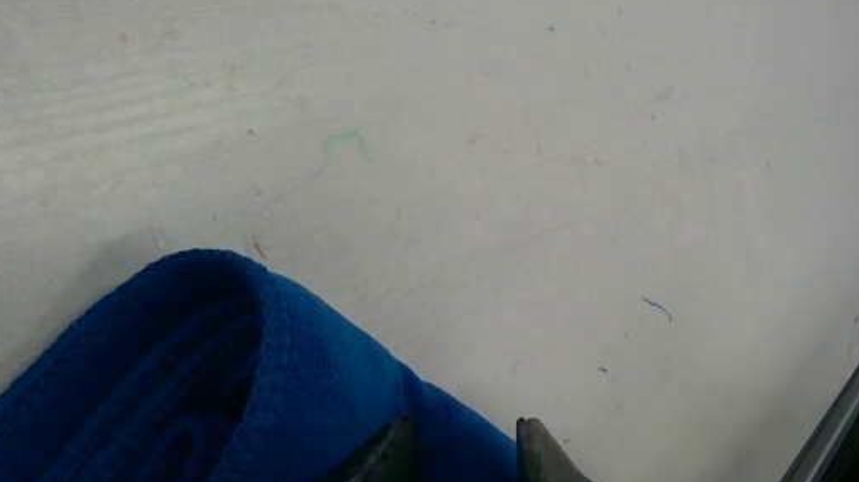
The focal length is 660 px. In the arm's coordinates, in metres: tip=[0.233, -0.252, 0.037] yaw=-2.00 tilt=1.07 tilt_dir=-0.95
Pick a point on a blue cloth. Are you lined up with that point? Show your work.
Blue cloth: pixel (210, 390)
Where the gripper would land if lowered vertically: (440, 425)
Offset right in the picture: about -0.047 m
Offset up in the picture: about 0.009 m
Picture right, in the arm's axes = (cos(yaw), sin(yaw)) = (cos(-2.00), sin(-2.00)) = (-0.416, -0.909)
Picture up, in the arm's axes = (-sin(yaw), cos(yaw)) = (0.909, -0.416)
Move = offset right * picture right + offset up * picture up = -0.047 * (-0.416, -0.909) + 0.009 * (0.909, -0.416) = (0.028, 0.039) m
New position = tip + move = (0.233, -0.252) + (0.028, 0.039) = (0.261, -0.213) m
Distance to move = sqrt(0.028^2 + 0.039^2) = 0.048 m
Lined up (within 0.02 m)? 0.048 >= 0.02, so no
